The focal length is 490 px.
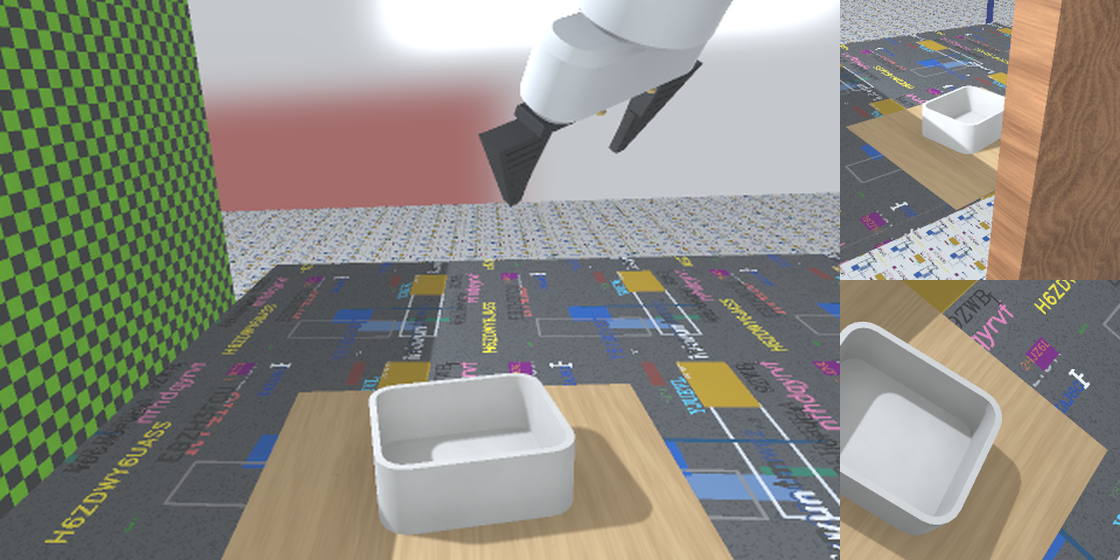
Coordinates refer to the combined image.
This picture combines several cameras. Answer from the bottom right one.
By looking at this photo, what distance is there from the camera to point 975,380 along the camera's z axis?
53.6 centimetres

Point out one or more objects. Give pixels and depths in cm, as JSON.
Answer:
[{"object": "bin", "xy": [890, 429], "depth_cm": 47.3}]

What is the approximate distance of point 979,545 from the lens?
1.544ft

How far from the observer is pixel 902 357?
456 millimetres

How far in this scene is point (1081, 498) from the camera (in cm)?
53.5
